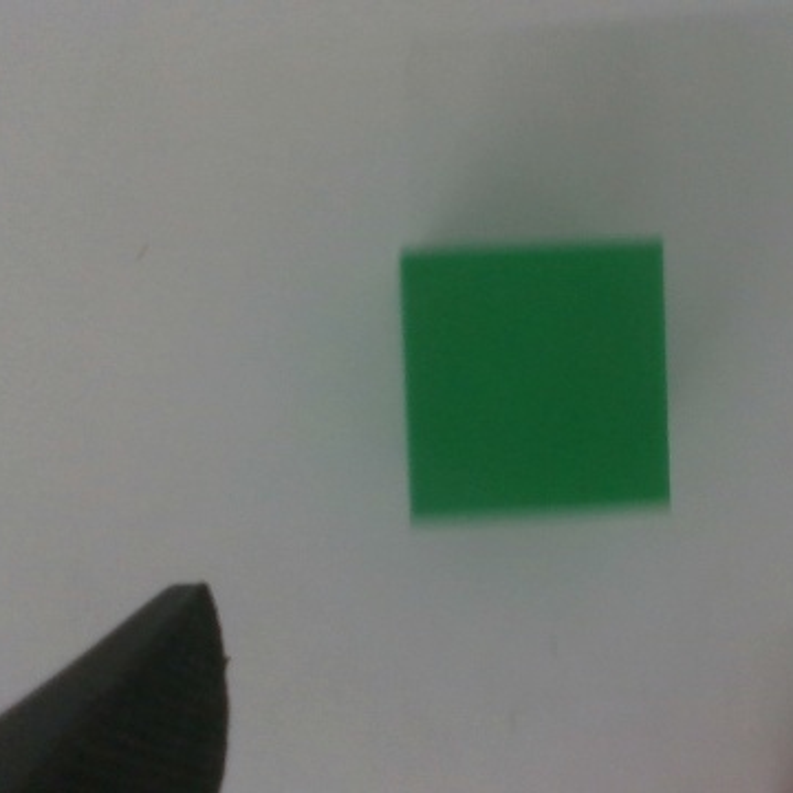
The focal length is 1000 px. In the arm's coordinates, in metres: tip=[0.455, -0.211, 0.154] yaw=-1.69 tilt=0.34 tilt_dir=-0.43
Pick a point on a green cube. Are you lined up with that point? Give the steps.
Green cube: pixel (531, 320)
Going straight down, the gripper lands at: (472, 509)
Gap right in the image ~ 0.009 m
Gap up in the image ~ 0.042 m
Image right, in the arm's axes = (cos(yaw), sin(yaw)) = (cos(-1.69), sin(-1.69)) = (-0.119, -0.993)
Image up, in the arm's axes = (-sin(yaw), cos(yaw)) = (0.993, -0.119)
Move = gap right * image right + gap up * image up = 0.009 * (-0.119, -0.993) + 0.042 * (0.993, -0.119) = (0.041, -0.014) m
Target = tip + move = (0.455, -0.211) + (0.041, -0.014) = (0.496, -0.225) m
Length of the move = sqrt(0.041**2 + (-0.014)**2) = 0.043 m
Lined up (within 0.02 m)? 0.043 >= 0.02, so no
